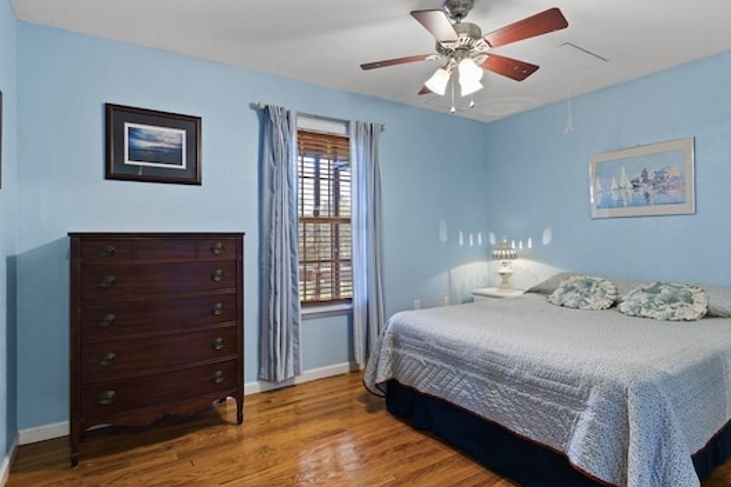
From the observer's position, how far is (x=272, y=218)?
3.26 meters

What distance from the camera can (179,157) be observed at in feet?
9.62

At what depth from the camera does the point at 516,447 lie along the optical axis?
7.26ft

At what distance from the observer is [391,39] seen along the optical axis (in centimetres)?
276

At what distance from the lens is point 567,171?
4096 mm

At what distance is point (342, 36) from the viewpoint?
8.87 ft

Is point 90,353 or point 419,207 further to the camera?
point 419,207

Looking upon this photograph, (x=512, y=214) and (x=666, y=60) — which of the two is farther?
(x=512, y=214)

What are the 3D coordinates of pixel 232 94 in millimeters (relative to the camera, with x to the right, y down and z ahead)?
(-1012, -1131, 3162)

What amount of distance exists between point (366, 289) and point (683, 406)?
2339mm

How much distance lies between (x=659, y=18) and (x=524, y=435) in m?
2.52

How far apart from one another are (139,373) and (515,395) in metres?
2.02

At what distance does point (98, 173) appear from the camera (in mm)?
2650

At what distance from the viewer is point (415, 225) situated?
4236 millimetres

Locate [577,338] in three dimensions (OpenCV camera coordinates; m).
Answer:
(1.13, 0.51, 2.36)

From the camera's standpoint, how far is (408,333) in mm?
2840

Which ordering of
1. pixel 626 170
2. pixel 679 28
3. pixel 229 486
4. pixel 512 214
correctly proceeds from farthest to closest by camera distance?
pixel 512 214
pixel 626 170
pixel 679 28
pixel 229 486

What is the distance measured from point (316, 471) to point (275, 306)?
1304 millimetres

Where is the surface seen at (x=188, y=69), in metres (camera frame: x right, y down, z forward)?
(-1.27, -1.25, 2.97)

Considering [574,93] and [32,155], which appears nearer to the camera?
[32,155]

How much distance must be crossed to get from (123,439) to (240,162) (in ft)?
6.54

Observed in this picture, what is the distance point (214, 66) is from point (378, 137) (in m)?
1.52

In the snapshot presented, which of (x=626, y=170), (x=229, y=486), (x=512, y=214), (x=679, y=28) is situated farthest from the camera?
(x=512, y=214)
